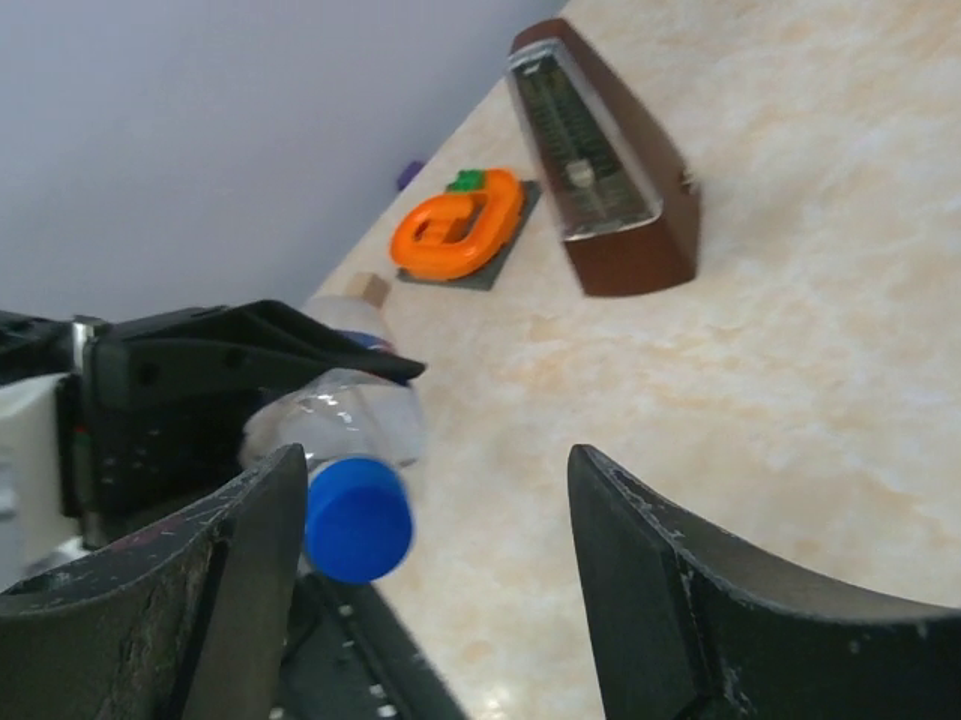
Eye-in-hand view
Query: If tape were laid horizontally from the left edge of the picture, which would it reach only using more tape, the blue cap located at (x=359, y=528) or the brown metronome?
Result: the brown metronome
Query: A cursor meant for the brown metronome was placed on the blue cap located at (x=359, y=528) by mistake. Which direction, as seen in this photo, corrects it: right or left?
Result: right
Query: Suppose both were swapped for identical balls at the same spots. Which ball would appear tinier, the brown metronome or the blue cap located at (x=359, y=528)?
Result: the brown metronome
Query: Which statement about distance from the camera is true: the blue cap located at (x=359, y=528) is nearer or the brown metronome is nearer?
Result: the blue cap is nearer
